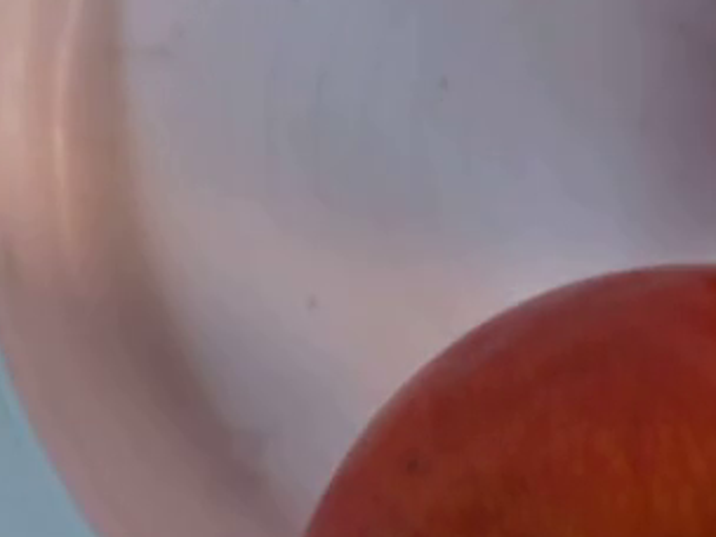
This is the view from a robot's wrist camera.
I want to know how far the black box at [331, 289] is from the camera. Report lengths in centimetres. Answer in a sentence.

This photo doesn't show any black box.

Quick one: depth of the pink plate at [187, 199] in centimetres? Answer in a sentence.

The pink plate at [187, 199] appears at a camera distance of 21.6 cm.

